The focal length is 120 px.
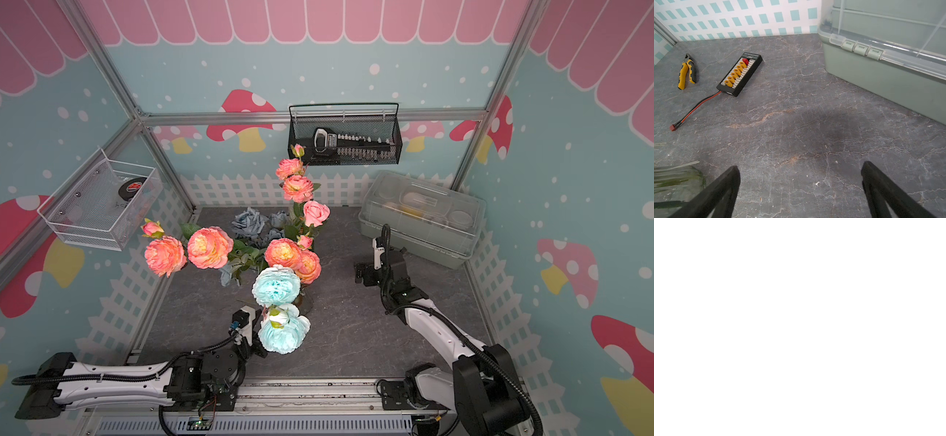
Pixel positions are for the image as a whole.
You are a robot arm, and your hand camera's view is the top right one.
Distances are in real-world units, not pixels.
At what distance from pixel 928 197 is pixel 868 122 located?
124 millimetres

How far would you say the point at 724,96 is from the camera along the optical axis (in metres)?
0.351

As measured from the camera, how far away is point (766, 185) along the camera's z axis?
22.6cm

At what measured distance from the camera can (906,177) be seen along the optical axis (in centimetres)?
19.6

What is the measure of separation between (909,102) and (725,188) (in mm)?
286

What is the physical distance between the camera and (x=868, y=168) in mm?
90

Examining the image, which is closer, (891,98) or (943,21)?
(943,21)

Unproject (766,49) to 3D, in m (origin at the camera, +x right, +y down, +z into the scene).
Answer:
(-0.117, -0.193, 0.417)

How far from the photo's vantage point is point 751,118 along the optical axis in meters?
0.298

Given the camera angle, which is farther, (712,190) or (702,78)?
(702,78)

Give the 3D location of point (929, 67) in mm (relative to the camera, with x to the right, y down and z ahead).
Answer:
(156, -47, 148)

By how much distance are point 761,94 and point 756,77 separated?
69 millimetres

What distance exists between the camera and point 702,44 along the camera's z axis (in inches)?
20.53

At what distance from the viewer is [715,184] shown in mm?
74

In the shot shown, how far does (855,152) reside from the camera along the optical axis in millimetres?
224

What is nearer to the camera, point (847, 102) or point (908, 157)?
point (908, 157)

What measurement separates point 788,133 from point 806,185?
0.096 m
